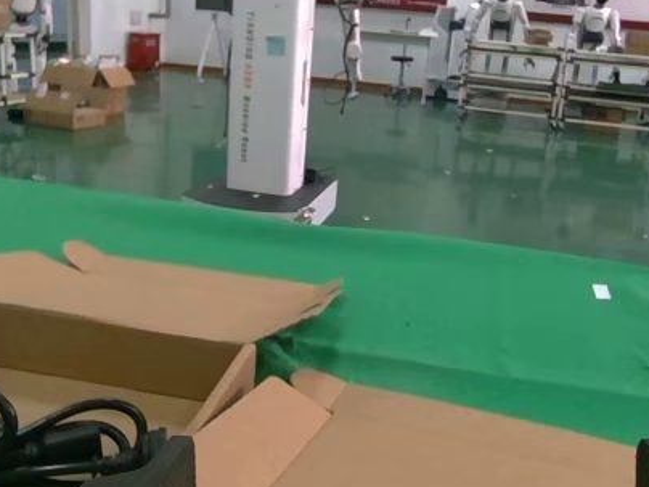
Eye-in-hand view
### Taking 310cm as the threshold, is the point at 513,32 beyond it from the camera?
Yep

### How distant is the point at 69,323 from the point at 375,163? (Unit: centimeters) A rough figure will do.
384cm

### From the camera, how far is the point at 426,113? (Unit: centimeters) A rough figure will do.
581cm

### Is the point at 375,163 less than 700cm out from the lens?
Yep

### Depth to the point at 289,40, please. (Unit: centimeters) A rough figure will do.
243cm

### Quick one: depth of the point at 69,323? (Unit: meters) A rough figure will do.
0.49m

